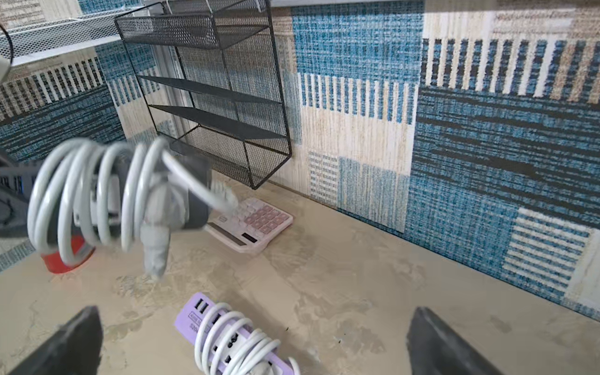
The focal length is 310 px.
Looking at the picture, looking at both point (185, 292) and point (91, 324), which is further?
point (185, 292)

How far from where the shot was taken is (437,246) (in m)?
0.582

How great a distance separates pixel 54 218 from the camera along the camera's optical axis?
0.612 ft

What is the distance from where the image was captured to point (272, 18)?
1.784 feet

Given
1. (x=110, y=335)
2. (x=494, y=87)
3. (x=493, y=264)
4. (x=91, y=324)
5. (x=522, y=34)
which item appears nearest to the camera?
(x=91, y=324)

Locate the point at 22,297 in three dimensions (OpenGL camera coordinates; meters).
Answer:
(-0.500, -0.184, -0.529)

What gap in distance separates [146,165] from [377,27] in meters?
0.390

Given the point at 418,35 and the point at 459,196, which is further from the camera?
the point at 459,196

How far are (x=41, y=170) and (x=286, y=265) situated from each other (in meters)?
0.415

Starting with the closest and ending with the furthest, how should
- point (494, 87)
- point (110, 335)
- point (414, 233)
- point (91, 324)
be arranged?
point (91, 324)
point (494, 87)
point (110, 335)
point (414, 233)

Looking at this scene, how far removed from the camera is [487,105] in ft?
1.421

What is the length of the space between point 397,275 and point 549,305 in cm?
18.1

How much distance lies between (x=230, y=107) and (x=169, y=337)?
1.509ft

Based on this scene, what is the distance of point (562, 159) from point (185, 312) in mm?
492

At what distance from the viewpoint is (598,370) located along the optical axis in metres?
0.423

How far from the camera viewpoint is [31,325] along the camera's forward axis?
0.485 m

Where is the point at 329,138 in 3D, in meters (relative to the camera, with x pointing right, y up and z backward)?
(0.052, 0.091, -0.611)

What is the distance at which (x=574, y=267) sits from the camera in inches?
18.60

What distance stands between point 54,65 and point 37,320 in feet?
1.543

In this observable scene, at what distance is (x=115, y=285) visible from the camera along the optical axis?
1.767ft

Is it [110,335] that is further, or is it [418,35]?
[110,335]

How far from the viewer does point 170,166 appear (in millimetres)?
208

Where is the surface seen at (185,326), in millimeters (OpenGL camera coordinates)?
(-147, -162, -404)
